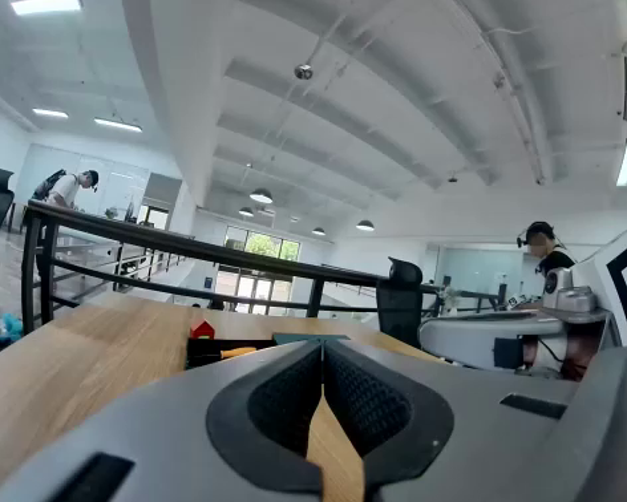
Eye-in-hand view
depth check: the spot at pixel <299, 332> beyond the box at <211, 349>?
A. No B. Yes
B
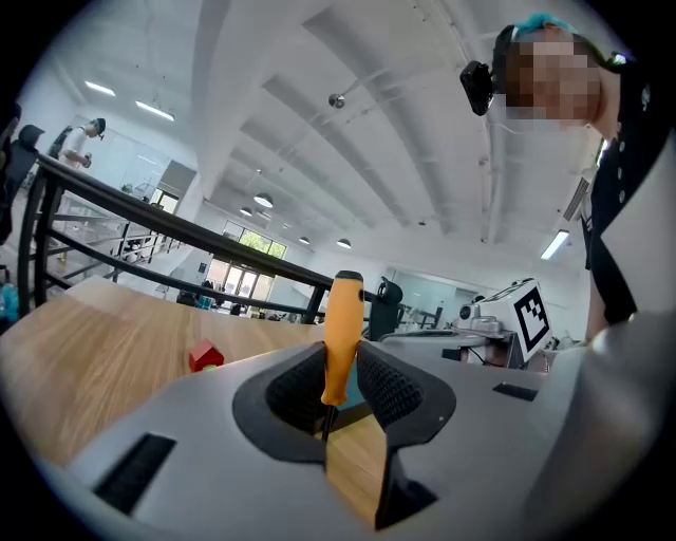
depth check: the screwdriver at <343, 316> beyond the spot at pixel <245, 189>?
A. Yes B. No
B
